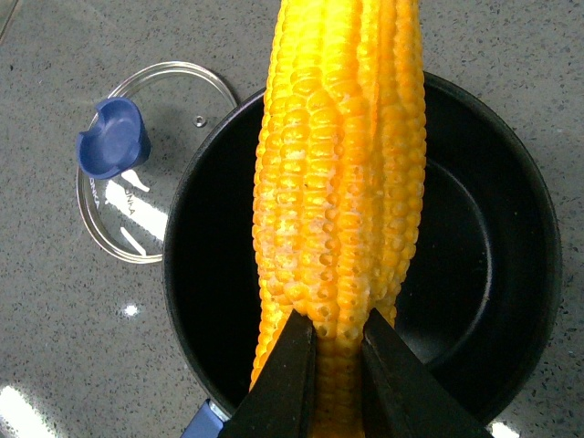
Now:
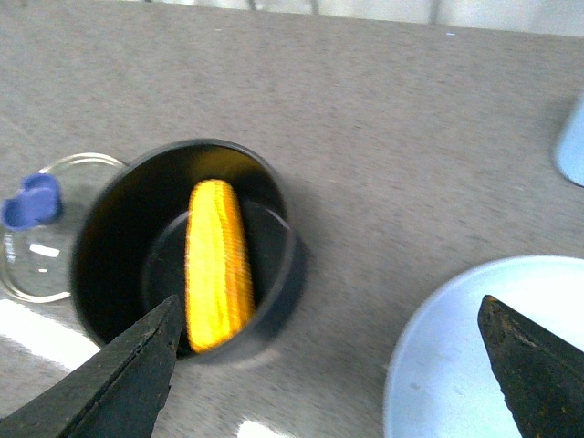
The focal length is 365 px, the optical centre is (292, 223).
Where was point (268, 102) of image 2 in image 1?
out of view
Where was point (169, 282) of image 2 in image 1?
hidden
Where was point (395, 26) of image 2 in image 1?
out of view
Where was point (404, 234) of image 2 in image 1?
out of view
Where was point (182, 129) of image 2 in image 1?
hidden
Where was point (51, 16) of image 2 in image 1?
out of view
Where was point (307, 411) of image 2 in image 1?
out of view
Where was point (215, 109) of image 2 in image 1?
out of view
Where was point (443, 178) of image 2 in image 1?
out of view
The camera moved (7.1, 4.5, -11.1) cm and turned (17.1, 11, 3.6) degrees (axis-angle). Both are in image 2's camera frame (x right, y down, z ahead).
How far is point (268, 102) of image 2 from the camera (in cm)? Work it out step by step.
Match in image 1: out of view, so can't triangulate
Depth by eye ≈ 40.4 cm
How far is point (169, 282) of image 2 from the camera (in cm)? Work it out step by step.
Match in image 1: hidden, so can't triangulate
Depth by eye ≈ 33.1 cm
